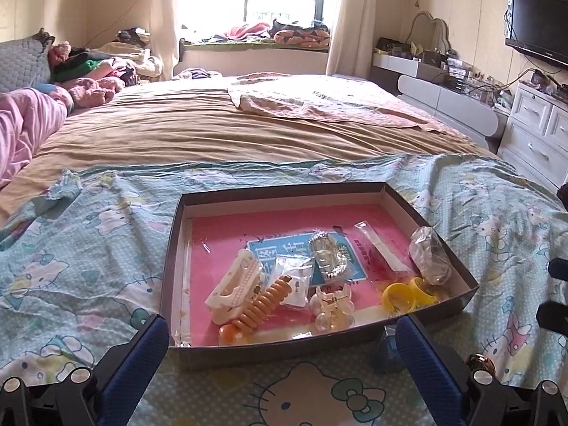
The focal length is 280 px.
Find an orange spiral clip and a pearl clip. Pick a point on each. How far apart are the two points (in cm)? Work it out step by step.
Orange spiral clip: at (261, 309), depth ≈ 23.1 cm
Pearl clip: at (333, 309), depth ≈ 22.7 cm
Offset across the image ≈ 6.1 cm
Depth offset = 23.1 − 22.7 = 0.4 cm
Straight-line distance = √(offset across the image² + depth offset²) = √(6.1² + 0.4²) = 6.1 cm
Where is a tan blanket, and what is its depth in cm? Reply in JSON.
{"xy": [235, 124], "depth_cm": 69.4}
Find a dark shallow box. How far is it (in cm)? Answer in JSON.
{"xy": [185, 352], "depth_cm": 18.3}
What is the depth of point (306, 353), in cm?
21.7
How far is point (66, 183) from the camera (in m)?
0.418
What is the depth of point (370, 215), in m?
0.393
